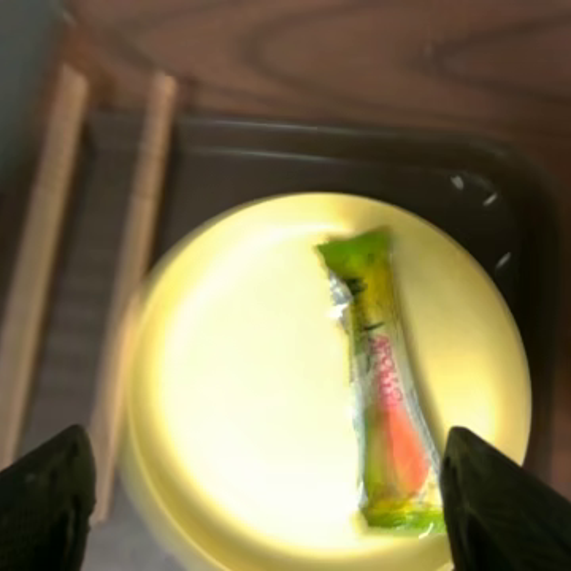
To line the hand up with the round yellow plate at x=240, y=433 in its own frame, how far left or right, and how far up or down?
1.1 cm to the left, 10.2 cm down

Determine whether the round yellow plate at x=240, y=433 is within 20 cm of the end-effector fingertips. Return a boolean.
true

